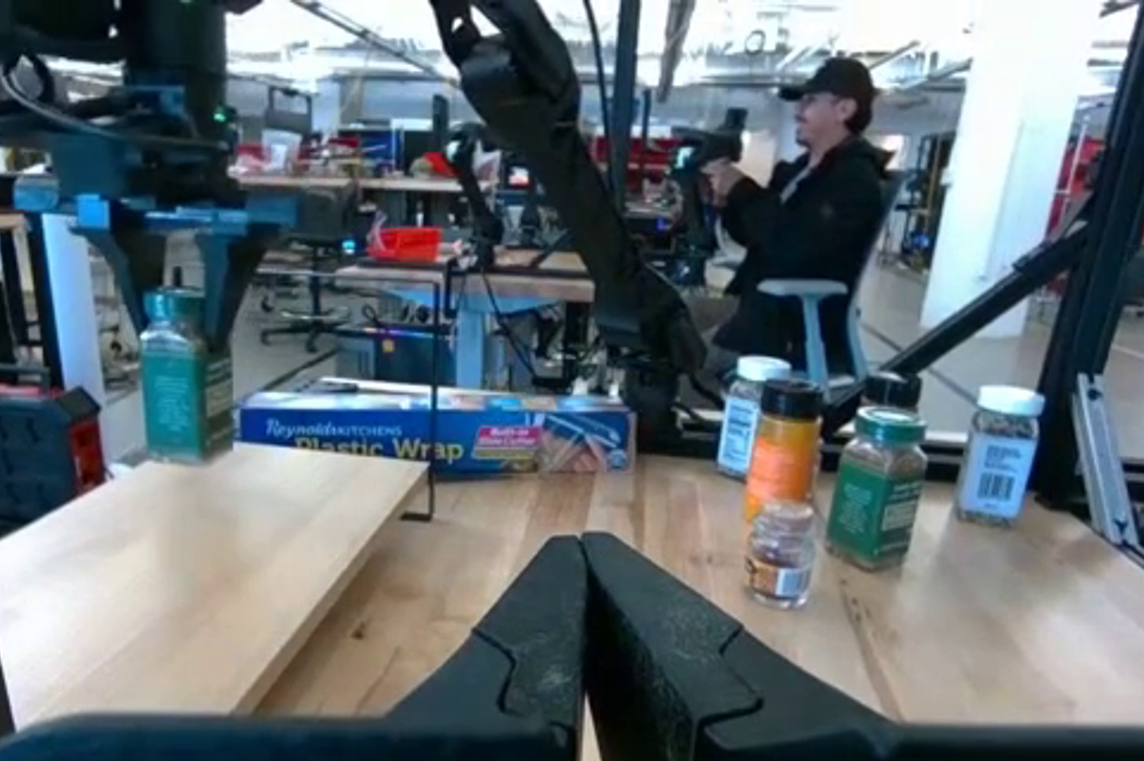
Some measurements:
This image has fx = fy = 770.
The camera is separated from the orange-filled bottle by 22.8 inches.
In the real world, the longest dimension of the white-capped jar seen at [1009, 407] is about 4.4 inches.
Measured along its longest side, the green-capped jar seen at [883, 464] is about 4.4 inches.
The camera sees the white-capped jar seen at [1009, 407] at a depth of 23.3 inches.
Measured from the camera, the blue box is 26.9 inches away.
